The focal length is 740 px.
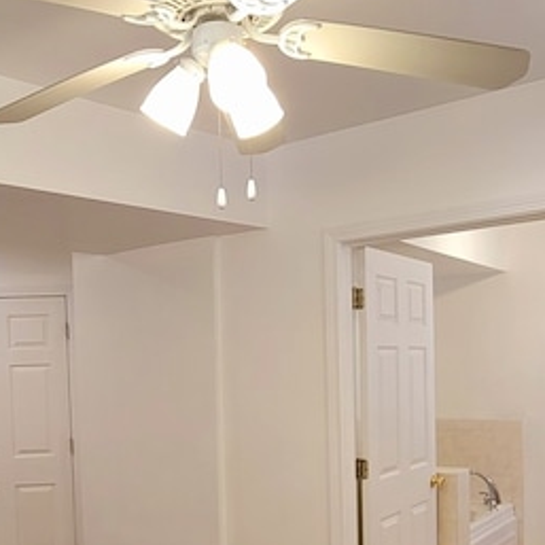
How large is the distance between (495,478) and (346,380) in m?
2.92

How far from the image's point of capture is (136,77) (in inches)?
96.1

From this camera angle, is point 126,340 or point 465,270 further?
point 465,270

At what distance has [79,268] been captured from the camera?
3829 millimetres

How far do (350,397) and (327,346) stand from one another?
0.23 m

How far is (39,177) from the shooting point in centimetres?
242

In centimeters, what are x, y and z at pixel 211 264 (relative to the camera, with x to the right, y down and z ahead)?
(-29, -2, 341)

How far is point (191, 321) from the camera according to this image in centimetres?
344

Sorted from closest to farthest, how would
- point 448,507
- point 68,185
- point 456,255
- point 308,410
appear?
point 68,185 → point 308,410 → point 448,507 → point 456,255

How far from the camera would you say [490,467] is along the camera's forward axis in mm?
5515

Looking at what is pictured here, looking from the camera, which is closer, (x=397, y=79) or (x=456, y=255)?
(x=397, y=79)

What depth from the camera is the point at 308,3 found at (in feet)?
7.09

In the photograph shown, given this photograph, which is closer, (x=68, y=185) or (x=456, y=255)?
(x=68, y=185)

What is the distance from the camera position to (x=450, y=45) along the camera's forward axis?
4.96ft

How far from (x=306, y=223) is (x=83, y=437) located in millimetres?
1604

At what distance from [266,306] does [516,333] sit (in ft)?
9.45

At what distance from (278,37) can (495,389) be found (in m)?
4.57

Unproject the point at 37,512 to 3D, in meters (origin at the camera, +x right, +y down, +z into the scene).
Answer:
(-1.46, 1.49, 4.29)

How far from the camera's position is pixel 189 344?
343 cm

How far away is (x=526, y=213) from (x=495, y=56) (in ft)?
4.58

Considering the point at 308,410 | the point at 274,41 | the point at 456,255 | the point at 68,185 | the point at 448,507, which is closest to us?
the point at 274,41

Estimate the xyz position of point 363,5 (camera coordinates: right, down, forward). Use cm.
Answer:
(22, -69, 218)

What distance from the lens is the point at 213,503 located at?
3299mm
